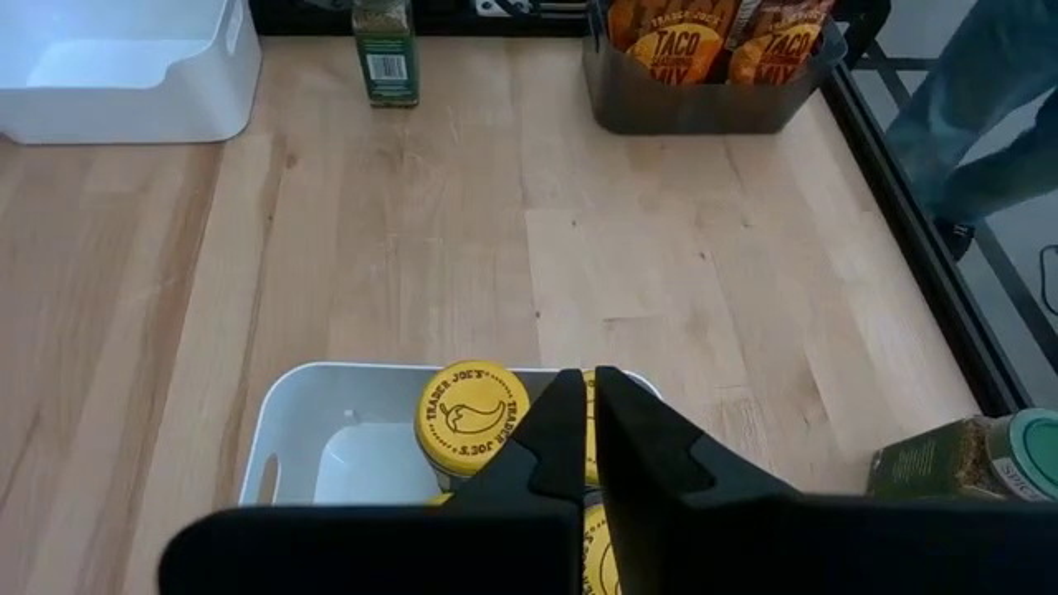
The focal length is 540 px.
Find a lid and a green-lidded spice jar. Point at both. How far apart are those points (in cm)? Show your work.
Lid: pixel (475, 397), depth ≈ 22.9 cm
Green-lidded spice jar: pixel (384, 30), depth ≈ 39.5 cm
Difference in the image plane ≈ 25.6 cm
Depth difference = 39.5 - 22.9 = 16.6 cm
Straight-line distance = sqrt(difference in the image plane^2 + depth difference^2) = sqrt(25.6^2 + 16.6^2) = 30.5 cm
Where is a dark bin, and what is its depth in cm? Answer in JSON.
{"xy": [640, 106], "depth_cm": 43.9}
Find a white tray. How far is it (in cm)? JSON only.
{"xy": [336, 432], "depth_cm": 32.1}
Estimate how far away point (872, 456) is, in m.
0.34
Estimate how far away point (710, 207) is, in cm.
43.5
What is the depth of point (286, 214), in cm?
40.0
